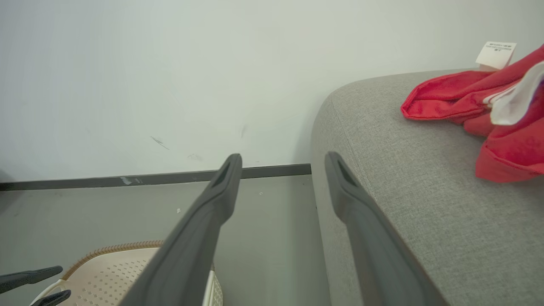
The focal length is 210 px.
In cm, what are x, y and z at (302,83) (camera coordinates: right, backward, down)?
(6.9, -46.9, -15.1)

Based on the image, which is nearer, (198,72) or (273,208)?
(198,72)

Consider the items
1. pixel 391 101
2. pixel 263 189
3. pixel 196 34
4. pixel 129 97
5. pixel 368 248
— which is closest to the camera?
pixel 368 248

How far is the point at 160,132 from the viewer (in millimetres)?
579

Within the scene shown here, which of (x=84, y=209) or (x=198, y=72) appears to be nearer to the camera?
(x=198, y=72)

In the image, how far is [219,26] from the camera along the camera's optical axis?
1.300 ft

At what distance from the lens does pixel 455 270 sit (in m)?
0.140

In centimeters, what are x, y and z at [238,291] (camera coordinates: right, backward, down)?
(-7.3, -44.5, 30.3)

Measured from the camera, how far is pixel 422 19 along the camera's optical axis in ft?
1.226

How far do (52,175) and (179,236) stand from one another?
1.005 metres

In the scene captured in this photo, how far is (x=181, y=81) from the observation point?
1.558 ft

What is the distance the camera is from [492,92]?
181 mm

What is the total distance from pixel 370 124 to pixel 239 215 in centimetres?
43.8

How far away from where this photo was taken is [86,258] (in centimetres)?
37.1

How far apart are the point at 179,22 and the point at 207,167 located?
0.407 metres

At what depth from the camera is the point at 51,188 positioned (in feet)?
2.486

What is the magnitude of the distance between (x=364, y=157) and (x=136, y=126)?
580mm

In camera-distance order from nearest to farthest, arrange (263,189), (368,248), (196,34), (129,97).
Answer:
(368,248) → (196,34) → (129,97) → (263,189)

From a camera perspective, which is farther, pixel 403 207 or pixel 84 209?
pixel 84 209

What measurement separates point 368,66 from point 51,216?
1036mm

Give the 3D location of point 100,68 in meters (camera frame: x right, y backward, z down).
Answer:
(-0.387, -0.457, -0.185)

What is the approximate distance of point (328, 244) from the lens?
11.76 inches

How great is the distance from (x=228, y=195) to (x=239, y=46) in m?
0.407
